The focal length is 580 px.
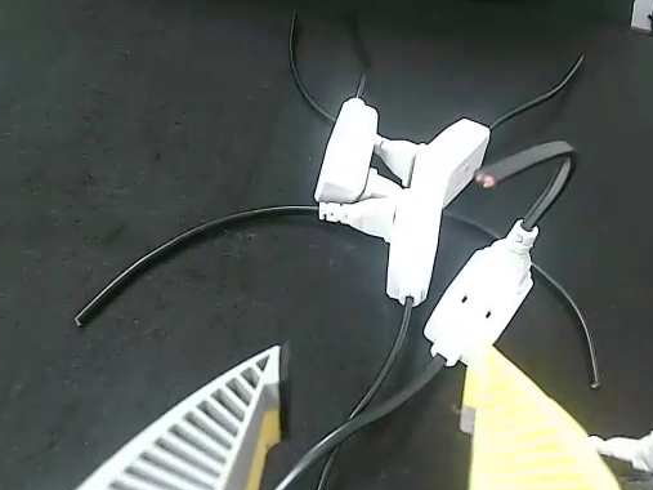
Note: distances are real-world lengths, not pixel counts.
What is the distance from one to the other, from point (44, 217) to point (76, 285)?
0.043m

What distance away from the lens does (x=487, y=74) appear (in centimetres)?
37.4

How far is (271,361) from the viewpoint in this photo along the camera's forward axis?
0.115 meters

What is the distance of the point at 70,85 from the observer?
328 mm

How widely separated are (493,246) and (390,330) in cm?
5.8

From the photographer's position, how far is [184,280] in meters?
0.265

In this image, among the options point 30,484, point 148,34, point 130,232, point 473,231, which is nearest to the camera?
point 30,484

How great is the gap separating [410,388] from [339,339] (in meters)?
0.039

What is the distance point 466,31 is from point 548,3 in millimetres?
83

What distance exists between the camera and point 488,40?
394 millimetres

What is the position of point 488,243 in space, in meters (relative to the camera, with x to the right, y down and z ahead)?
(0.082, -0.001, 0.297)

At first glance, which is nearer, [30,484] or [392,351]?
[30,484]

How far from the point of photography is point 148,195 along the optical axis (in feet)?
0.953

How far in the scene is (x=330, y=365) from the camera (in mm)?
250

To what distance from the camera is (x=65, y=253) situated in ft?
0.875

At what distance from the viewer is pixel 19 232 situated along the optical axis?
0.270 m

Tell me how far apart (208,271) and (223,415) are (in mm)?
174

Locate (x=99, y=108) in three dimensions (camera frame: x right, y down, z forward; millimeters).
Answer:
(-124, -74, 321)

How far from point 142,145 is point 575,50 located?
11.30 inches

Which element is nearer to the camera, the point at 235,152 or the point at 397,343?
the point at 397,343

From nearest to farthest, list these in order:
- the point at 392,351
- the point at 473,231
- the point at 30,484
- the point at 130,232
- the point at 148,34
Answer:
1. the point at 30,484
2. the point at 392,351
3. the point at 130,232
4. the point at 473,231
5. the point at 148,34

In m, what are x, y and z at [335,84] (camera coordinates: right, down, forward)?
(0.005, -0.096, 0.353)

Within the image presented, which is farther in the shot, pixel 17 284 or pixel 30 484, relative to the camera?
pixel 17 284
